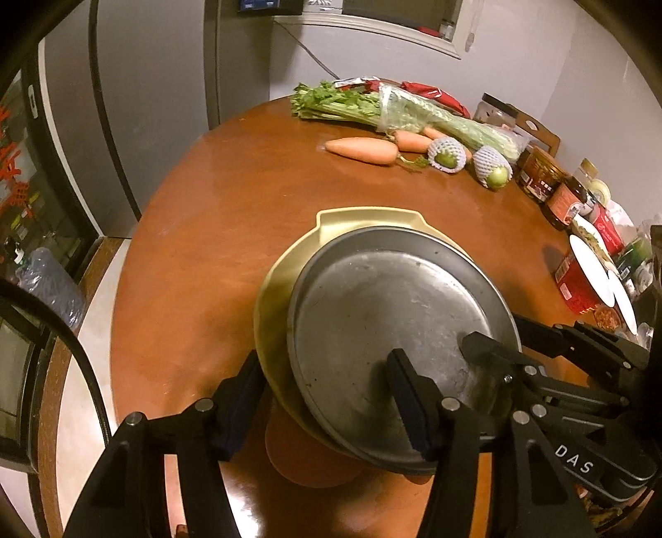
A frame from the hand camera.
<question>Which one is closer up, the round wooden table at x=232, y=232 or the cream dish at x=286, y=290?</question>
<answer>The cream dish.</answer>
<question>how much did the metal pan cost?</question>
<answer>i can't tell what it cost from the photo.</answer>
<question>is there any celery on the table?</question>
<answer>yes, there's some celery at the back of the table.</answer>
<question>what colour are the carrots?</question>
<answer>light orange</answer>
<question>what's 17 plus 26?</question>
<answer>it's 43</answer>
